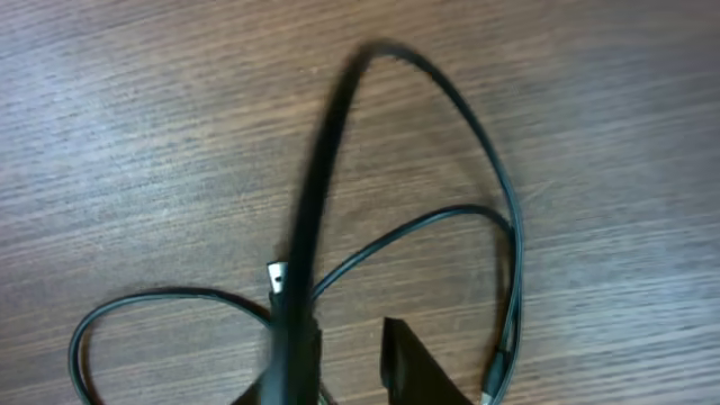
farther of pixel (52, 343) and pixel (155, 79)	Pixel (52, 343)
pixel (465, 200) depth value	0.144 metres
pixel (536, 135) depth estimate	0.138 metres
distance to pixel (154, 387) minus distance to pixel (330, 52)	0.031 metres
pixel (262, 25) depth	0.131 metres
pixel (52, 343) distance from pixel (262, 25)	0.165 metres
